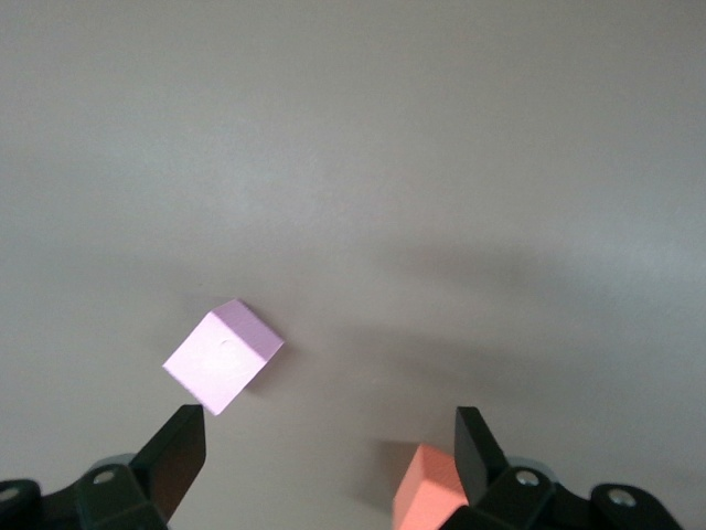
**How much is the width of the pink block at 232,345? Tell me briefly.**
8.0cm

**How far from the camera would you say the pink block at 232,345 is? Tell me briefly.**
About 33.8cm from the camera.

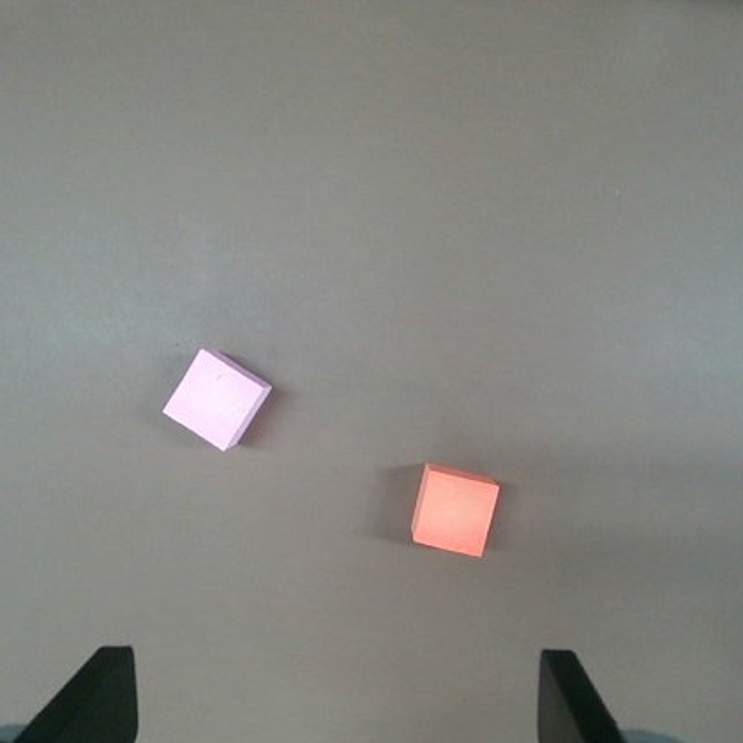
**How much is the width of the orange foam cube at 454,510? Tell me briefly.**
6.3cm

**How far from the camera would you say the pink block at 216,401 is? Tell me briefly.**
About 56.3cm from the camera.

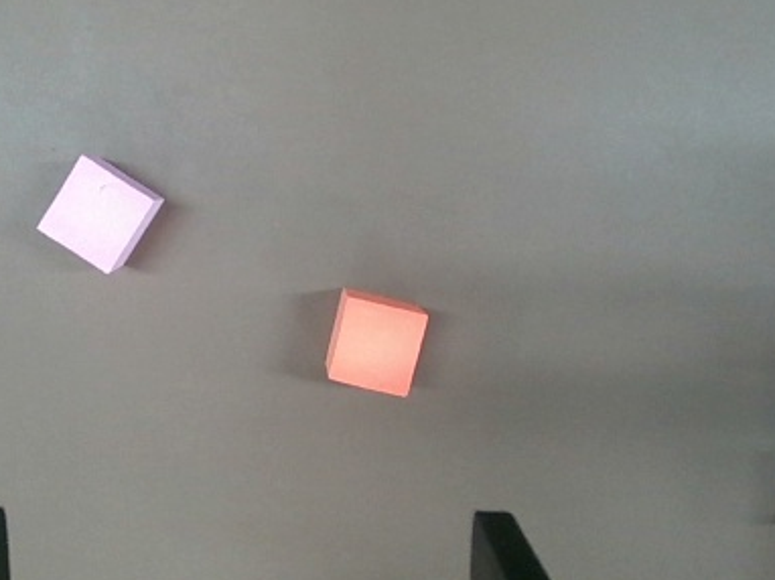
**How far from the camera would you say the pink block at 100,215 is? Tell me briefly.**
About 55.7cm from the camera.

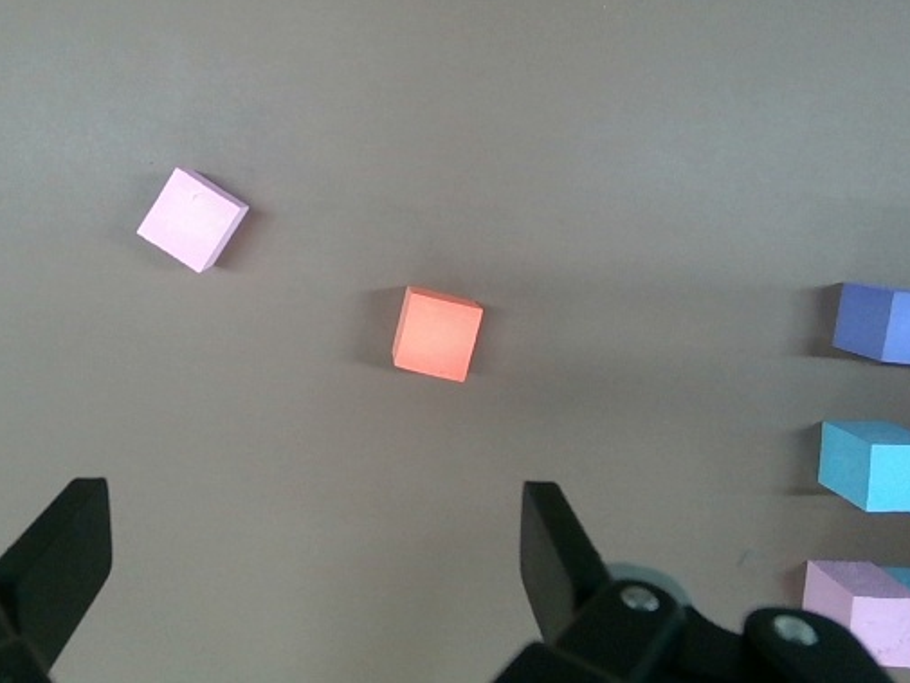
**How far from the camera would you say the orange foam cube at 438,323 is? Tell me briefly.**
About 56.6cm from the camera.

